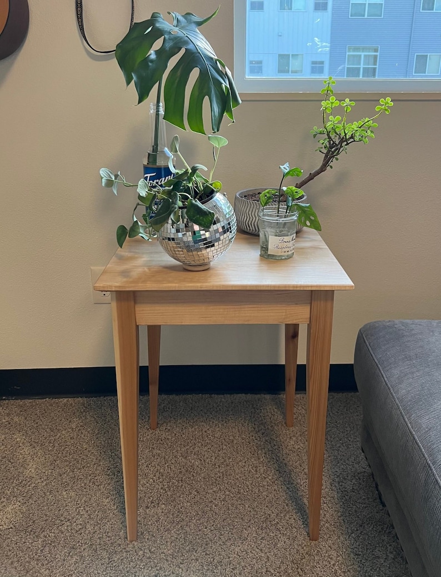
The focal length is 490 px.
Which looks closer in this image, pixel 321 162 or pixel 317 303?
pixel 317 303

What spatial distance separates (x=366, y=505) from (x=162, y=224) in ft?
2.72

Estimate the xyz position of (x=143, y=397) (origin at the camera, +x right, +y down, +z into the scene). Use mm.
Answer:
(-249, 353, 1580)

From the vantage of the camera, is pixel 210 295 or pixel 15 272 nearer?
pixel 210 295

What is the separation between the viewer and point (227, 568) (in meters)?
1.02

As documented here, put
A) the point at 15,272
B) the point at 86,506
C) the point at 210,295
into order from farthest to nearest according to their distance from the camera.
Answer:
the point at 15,272 > the point at 86,506 > the point at 210,295

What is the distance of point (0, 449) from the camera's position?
1.36 metres

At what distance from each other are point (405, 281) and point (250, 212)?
61cm

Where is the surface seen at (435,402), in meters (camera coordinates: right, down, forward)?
(0.37, 0.20, 0.85)

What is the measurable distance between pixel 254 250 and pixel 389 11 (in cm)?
79

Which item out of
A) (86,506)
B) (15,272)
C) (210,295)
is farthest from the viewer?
(15,272)

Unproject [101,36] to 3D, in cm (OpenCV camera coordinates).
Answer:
(-30, -63, 123)

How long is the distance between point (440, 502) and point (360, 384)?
384 mm

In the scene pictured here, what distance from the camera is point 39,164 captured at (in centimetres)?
133

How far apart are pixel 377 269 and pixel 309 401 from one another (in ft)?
1.98

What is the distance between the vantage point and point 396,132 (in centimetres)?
133

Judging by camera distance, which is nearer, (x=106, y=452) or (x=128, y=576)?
(x=128, y=576)

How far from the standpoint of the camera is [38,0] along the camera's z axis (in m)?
1.20

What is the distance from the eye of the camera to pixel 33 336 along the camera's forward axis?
1.52 m

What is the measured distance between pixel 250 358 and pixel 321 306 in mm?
652

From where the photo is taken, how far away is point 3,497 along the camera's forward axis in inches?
47.3

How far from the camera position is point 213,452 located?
1335 millimetres

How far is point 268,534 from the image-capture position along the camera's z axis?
3.59 feet
